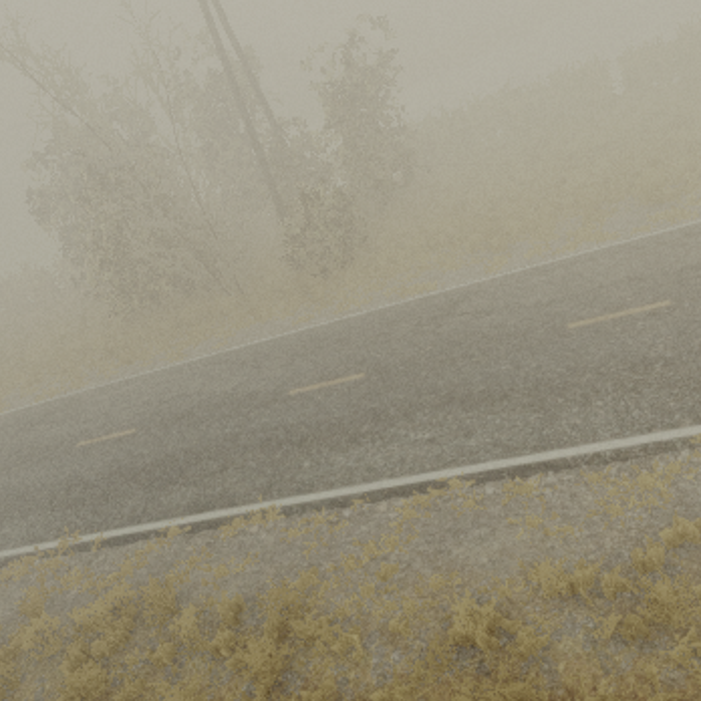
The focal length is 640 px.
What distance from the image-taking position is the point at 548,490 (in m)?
9.11

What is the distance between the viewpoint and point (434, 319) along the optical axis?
14926mm

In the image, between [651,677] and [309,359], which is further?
[309,359]

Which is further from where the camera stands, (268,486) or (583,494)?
(268,486)

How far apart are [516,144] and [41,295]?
76.9 ft

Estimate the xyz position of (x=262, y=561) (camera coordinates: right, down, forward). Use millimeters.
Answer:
(-1407, 3385, 9882)

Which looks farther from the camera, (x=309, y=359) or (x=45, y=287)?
(x=45, y=287)

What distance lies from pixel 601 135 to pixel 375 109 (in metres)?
7.23

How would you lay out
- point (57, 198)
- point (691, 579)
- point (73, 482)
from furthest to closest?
point (57, 198) > point (73, 482) > point (691, 579)

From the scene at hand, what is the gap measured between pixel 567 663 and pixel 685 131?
17102mm

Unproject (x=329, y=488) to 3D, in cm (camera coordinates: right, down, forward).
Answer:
(-36, 238, 1071)

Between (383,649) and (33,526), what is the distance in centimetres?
898

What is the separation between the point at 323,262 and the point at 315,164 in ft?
16.4

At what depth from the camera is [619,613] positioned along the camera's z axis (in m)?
6.96

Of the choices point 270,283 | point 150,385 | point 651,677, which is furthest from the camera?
point 270,283

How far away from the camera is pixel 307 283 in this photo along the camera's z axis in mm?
19857

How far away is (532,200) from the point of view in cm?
1971

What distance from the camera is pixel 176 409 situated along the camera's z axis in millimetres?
15499

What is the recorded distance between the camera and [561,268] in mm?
14999

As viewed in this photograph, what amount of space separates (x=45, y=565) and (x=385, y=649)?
7393 mm

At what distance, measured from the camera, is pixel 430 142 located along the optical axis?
1147 inches
